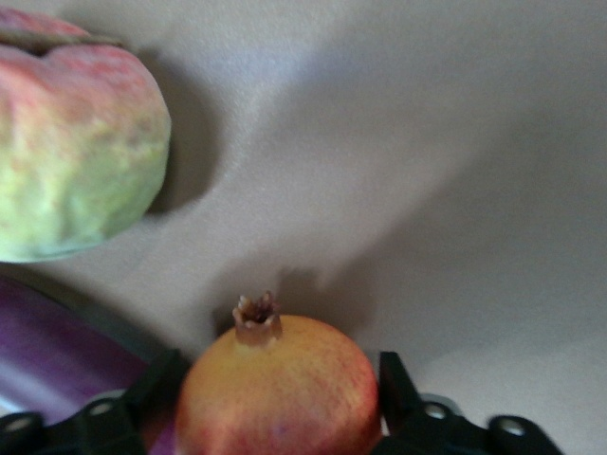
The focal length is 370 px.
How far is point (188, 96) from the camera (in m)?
0.14
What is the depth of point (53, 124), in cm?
8.3
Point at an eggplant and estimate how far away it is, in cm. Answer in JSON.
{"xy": [60, 362], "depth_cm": 13.8}
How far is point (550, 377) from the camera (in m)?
0.15
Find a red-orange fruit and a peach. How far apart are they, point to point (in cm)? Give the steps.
Red-orange fruit: at (283, 384), depth ≈ 11.3 cm
Peach: at (85, 120), depth ≈ 8.8 cm
Gap across the image ≈ 8.8 cm
Depth gap = 11.3 - 8.8 = 2.5 cm
Straight-line distance = √(gap across the image² + depth gap²) = √(8.8² + 2.5²) = 9.1 cm
